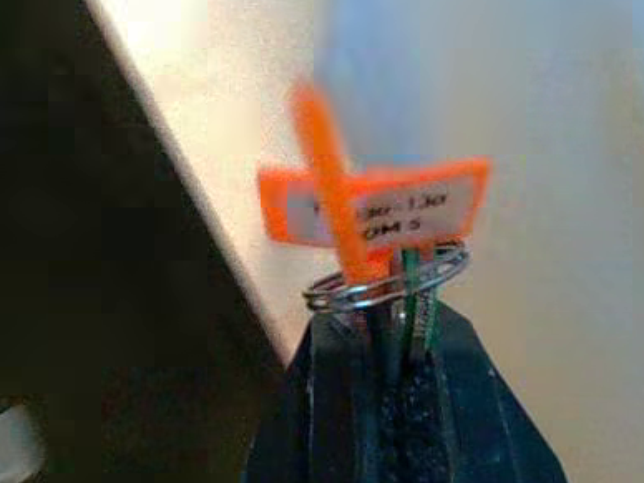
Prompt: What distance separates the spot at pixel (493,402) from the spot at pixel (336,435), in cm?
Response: Around 1.9 centimeters

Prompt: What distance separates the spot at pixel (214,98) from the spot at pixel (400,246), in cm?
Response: Around 47.3 centimeters

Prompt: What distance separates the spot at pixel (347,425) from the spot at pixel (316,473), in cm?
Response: Around 0.7 centimeters

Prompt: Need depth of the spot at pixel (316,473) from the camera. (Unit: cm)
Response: Around 7.2 centimeters

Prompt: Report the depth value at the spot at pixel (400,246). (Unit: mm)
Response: Around 91 millimeters

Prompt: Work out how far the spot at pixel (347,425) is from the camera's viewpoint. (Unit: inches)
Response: Around 3.0 inches

